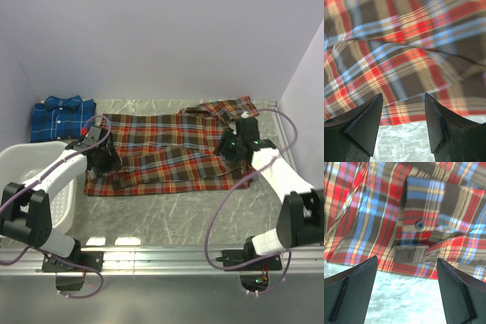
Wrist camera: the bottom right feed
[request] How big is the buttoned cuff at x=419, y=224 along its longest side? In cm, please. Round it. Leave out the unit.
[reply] 7
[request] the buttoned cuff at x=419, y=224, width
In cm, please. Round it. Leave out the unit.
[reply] 5
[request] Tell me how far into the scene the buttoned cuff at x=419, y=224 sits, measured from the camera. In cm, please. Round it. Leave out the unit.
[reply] 19
